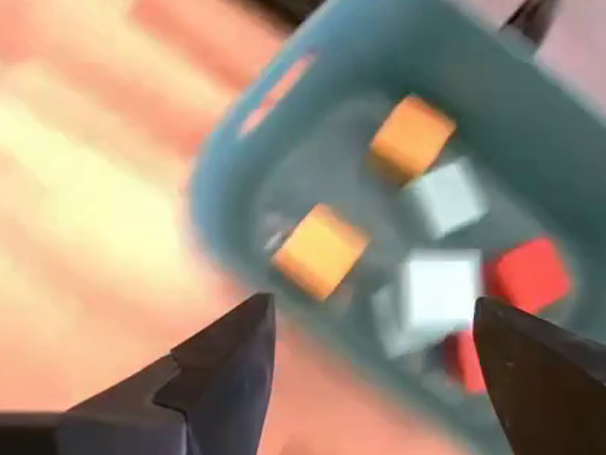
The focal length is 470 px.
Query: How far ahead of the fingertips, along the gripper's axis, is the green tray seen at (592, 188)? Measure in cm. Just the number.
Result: 12
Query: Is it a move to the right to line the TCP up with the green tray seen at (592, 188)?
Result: Yes
